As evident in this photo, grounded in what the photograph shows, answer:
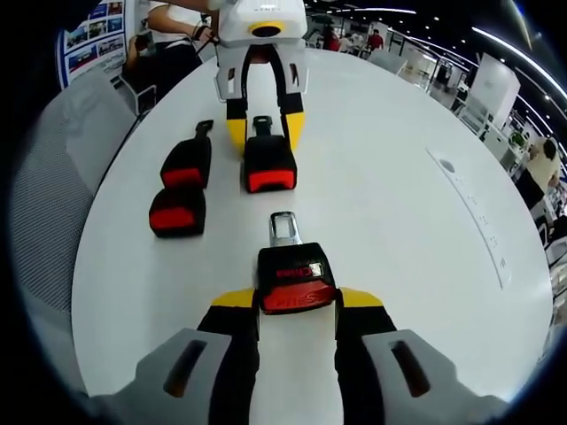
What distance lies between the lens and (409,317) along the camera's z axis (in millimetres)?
123

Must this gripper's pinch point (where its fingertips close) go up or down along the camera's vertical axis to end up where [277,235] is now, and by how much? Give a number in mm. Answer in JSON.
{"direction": "up", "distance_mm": 41}

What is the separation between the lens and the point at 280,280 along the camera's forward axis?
11.3 cm

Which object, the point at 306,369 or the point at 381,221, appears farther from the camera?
the point at 381,221

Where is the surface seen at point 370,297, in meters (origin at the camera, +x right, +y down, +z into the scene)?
(0.045, 0.047, 0.089)

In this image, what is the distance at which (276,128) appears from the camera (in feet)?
0.863

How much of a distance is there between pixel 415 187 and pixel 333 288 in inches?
7.97

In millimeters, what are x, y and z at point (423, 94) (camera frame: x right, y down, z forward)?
(649, -563, 593)

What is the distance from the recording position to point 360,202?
195 mm

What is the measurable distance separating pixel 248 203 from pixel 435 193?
0.266 m

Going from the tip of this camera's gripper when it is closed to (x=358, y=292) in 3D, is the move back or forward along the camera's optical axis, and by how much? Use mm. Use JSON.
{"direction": "back", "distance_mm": 30}

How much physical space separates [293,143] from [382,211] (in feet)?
0.412

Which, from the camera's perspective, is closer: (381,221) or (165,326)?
(165,326)

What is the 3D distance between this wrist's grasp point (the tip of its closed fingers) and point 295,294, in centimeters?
1.8

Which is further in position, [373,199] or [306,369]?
[373,199]

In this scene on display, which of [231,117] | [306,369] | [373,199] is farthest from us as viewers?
[373,199]

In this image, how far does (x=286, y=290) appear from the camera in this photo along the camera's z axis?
4.34 inches

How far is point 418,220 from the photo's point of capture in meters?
0.188

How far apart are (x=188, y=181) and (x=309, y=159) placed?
0.146 meters

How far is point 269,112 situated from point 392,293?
0.319 m

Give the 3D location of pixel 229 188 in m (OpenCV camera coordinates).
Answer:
(-0.064, -0.024, 0.192)

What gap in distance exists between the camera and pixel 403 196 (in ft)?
0.685

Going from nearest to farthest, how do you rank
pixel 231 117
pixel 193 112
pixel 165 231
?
pixel 165 231 < pixel 231 117 < pixel 193 112

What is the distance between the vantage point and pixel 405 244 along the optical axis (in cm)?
16.7

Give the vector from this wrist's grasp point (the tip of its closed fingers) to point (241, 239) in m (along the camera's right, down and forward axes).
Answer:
(-0.046, -0.037, 0.033)

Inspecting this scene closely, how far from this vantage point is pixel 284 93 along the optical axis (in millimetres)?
173

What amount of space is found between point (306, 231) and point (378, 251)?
0.239 feet
